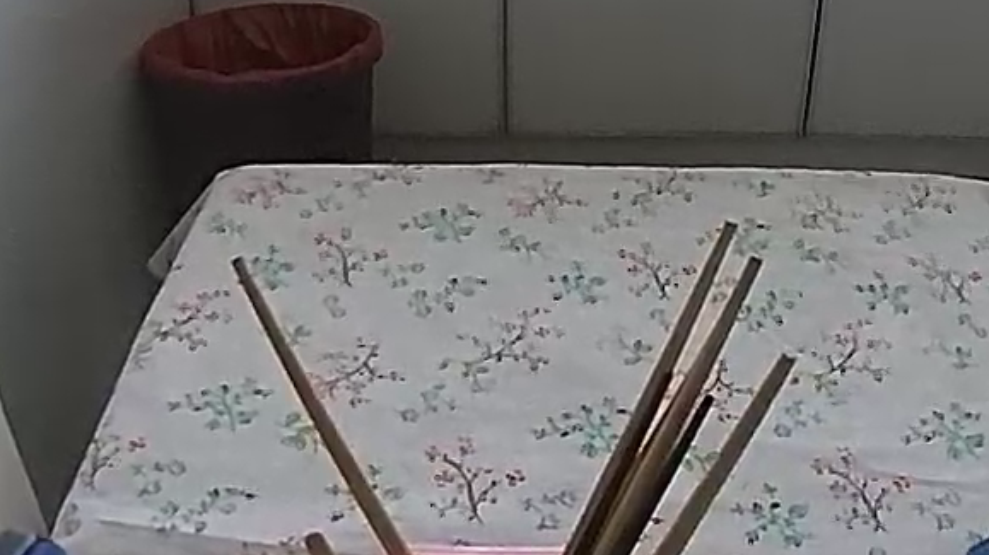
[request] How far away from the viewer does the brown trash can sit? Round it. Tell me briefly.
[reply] Approximately 100 cm.
